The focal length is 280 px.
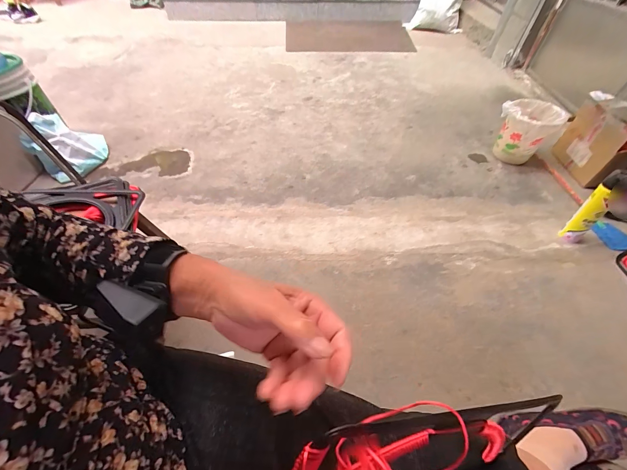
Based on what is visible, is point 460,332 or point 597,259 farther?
point 597,259

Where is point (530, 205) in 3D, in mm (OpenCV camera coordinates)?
(903, -122, 1144)

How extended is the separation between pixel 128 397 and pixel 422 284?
2.785 feet

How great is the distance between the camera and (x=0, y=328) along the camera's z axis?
6.17 inches

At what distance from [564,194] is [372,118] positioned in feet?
3.201

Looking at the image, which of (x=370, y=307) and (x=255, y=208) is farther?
(x=255, y=208)

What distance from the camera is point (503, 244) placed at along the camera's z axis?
1.023 metres

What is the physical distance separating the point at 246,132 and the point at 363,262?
102.9 cm

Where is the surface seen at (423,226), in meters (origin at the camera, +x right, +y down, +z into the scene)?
(0.435, -0.034, 1.089)

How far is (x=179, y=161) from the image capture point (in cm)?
142.6

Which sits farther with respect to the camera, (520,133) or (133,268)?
(520,133)

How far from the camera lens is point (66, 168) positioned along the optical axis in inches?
40.13

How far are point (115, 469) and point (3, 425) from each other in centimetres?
7.9

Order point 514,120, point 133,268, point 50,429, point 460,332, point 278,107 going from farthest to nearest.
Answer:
point 278,107
point 514,120
point 460,332
point 133,268
point 50,429

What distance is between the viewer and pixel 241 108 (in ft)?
5.912

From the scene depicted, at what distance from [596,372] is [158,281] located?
3.558 feet

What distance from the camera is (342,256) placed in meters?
0.979

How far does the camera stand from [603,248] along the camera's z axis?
3.188 feet

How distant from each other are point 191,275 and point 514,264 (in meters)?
1.068

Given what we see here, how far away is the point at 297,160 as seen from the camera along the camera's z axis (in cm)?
141.7

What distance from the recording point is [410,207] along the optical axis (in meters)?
1.171

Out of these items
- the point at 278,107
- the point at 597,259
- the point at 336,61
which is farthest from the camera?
the point at 336,61

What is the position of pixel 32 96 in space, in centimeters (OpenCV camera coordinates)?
(-124.6, -61.4, 121.9)
